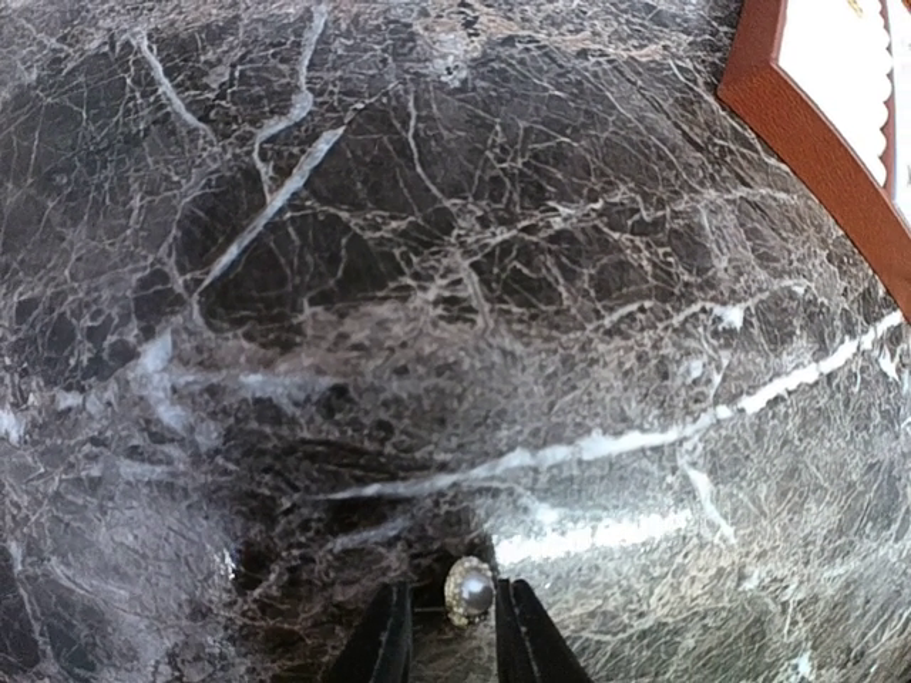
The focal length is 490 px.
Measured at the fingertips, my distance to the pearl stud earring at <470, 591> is 0.2 in.
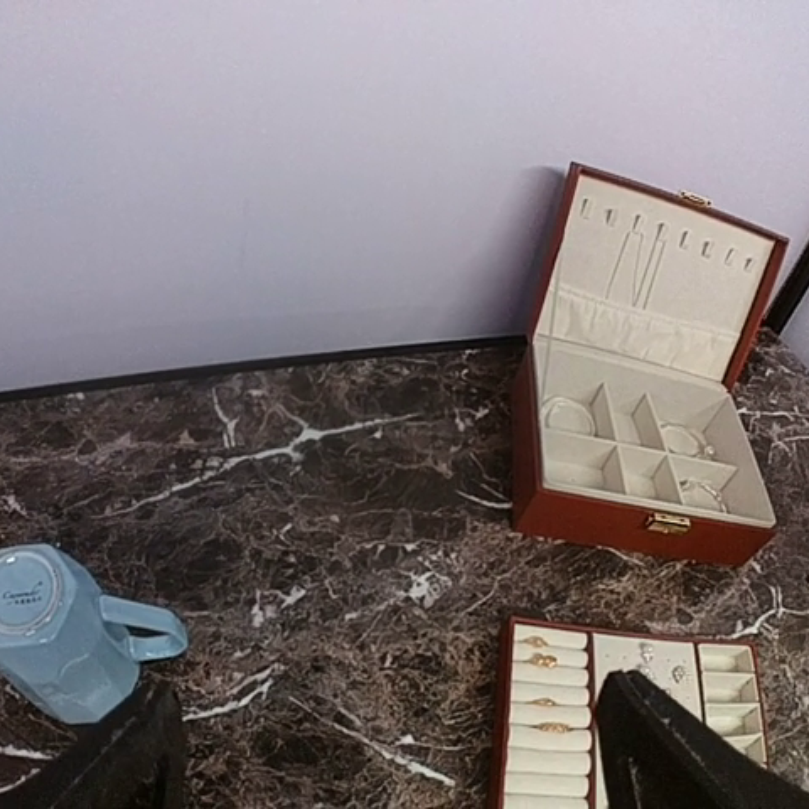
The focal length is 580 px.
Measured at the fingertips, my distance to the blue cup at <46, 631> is 8.6 in.
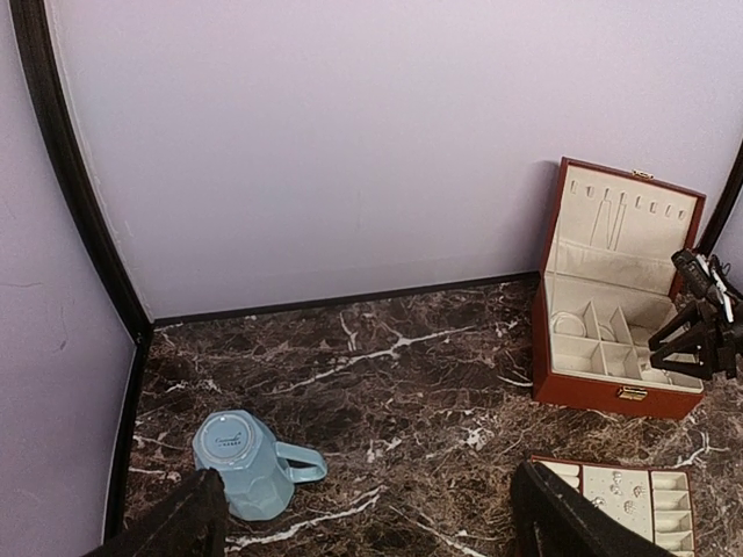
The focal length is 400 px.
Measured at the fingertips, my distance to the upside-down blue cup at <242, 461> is 9.2 in.
